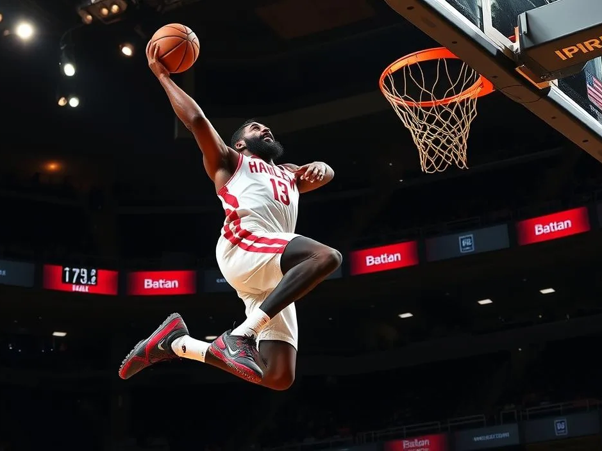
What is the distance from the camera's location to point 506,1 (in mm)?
5377

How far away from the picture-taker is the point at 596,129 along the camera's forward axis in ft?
18.5

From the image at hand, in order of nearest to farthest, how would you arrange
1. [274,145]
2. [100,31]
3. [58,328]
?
[274,145] → [100,31] → [58,328]

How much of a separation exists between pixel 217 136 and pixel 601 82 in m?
2.58

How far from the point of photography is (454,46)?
4915mm

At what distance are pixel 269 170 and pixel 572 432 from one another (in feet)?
43.9

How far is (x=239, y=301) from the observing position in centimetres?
2178

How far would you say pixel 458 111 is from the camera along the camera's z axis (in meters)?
18.2

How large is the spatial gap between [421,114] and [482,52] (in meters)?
10.8

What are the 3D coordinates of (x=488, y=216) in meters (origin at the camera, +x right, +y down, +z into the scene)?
(4.08, -0.19, 19.84)

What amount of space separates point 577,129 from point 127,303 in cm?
1718

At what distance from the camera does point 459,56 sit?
499cm

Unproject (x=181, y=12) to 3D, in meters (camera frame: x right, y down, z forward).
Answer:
(-2.46, -4.39, 18.85)

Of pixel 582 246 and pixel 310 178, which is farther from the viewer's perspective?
pixel 582 246

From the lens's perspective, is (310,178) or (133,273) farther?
(133,273)

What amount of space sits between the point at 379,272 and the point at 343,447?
12.8 feet

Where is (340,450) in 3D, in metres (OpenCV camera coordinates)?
(0.81, 4.61, 18.68)

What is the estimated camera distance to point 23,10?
1585cm

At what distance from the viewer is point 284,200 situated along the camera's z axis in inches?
220

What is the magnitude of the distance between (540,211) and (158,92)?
29.9 feet

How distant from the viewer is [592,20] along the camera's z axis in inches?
191

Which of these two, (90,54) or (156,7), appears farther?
(90,54)

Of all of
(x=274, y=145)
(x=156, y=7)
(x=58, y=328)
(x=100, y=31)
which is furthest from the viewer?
(x=58, y=328)
